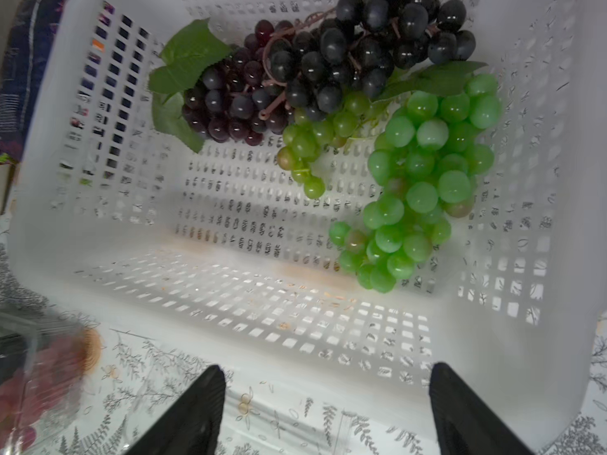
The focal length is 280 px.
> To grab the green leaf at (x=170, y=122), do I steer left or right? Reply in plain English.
For the green leaf at (x=170, y=122), it's left.
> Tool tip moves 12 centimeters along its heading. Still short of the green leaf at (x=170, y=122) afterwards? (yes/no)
Yes.
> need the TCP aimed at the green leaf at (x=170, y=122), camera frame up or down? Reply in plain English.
Up.
